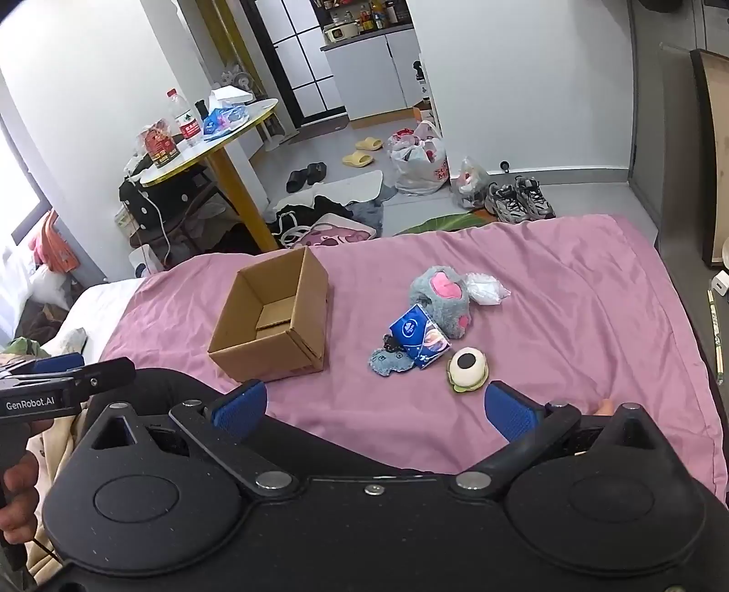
Q: Which of point [457, 267] or point [631, 376] is the shorter distance from the camera?
A: Point [631, 376] sits closer.
Q: Find the distance between point [329, 250] and the camera.
A: 65.9 cm or so.
Q: Estimate the distance between the camera and point [311, 401].
A: Depth: 44.1 cm.
Q: Depth comparison between point [450, 138] and point [116, 332]: which is farther?
A: Looks like point [450, 138].
Q: Range to point [90, 270]?
A: The camera is 153.8 cm from point [90, 270].
